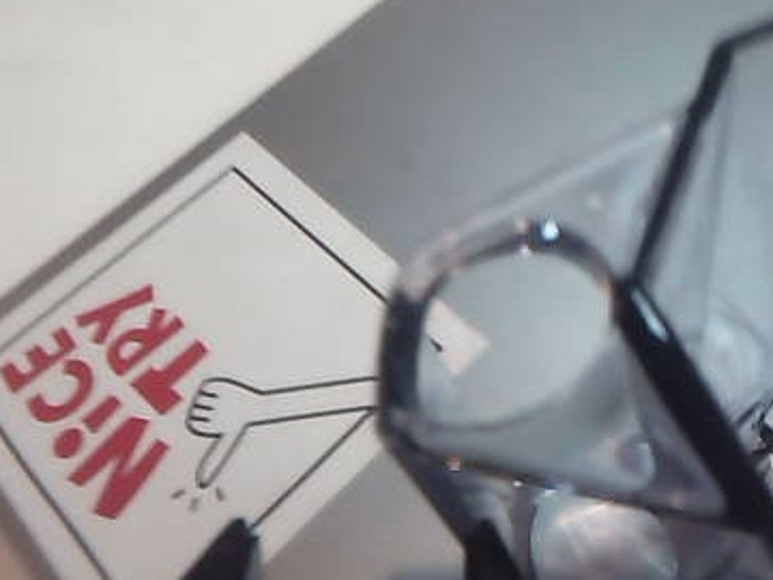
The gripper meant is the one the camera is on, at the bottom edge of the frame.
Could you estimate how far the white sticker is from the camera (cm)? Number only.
21.0
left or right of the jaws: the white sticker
left
